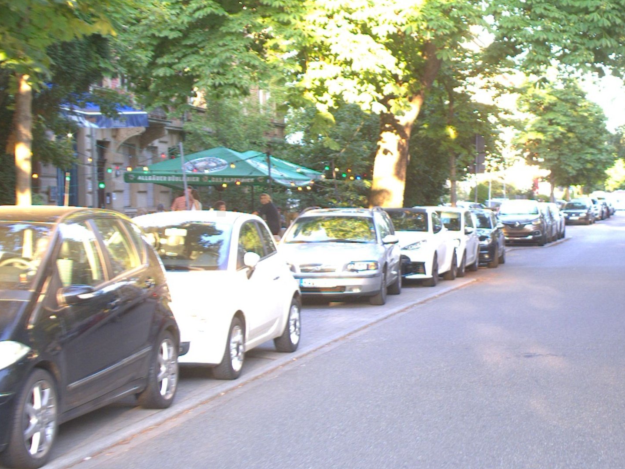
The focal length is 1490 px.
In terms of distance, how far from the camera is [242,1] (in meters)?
31.8

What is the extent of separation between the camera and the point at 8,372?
8.82 m

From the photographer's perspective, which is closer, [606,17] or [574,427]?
[574,427]

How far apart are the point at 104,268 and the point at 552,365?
16.2ft

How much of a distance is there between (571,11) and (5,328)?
23.3 m

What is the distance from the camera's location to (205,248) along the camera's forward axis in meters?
13.8

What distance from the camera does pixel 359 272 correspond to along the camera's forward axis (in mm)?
21577

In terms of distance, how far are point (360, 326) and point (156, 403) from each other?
6667 millimetres

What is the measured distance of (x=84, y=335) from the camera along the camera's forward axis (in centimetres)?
964

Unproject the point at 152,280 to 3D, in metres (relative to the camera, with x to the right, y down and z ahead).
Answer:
(-1.18, 0.33, 10.94)

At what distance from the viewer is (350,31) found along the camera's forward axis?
2947cm

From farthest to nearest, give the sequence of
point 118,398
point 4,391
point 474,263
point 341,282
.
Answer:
1. point 474,263
2. point 341,282
3. point 118,398
4. point 4,391

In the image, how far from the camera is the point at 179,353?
11.7 m

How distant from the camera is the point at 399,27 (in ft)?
94.1

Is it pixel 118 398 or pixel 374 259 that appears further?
pixel 374 259

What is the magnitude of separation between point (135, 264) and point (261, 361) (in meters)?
3.53

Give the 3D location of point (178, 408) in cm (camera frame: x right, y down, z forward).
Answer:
(-102, 132, 1140)

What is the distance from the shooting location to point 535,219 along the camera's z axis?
5027 centimetres

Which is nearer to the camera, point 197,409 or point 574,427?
point 574,427

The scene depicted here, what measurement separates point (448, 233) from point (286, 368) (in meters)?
14.5

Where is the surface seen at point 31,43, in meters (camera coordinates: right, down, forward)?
(-2.70, -1.83, 14.34)

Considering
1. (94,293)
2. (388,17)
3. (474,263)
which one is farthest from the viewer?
(474,263)

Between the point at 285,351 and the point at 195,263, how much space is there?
6.47ft
